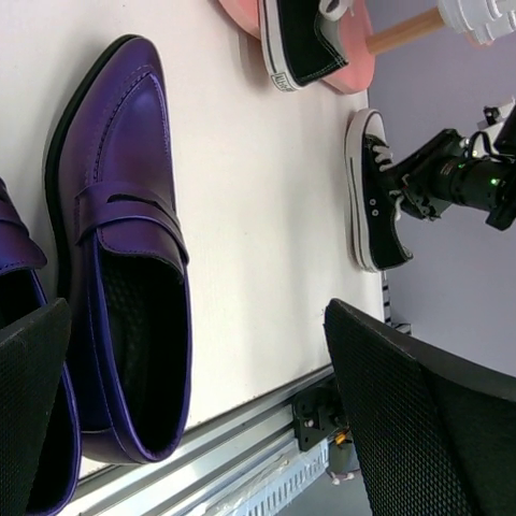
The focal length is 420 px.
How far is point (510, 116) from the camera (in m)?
0.45
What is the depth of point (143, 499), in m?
0.35
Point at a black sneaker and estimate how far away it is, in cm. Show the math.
Location: (375, 210)
Endpoints: (360, 112), (386, 269)
Span in pixels = √((386 − 360)² + (269 − 112)²) = 159 px
True span ≈ 24.1 cm
Distance from the camera = focal length × true span / span in pixels = 420 × 24.1 / 159 = 63.7 cm
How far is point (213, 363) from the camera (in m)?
0.42
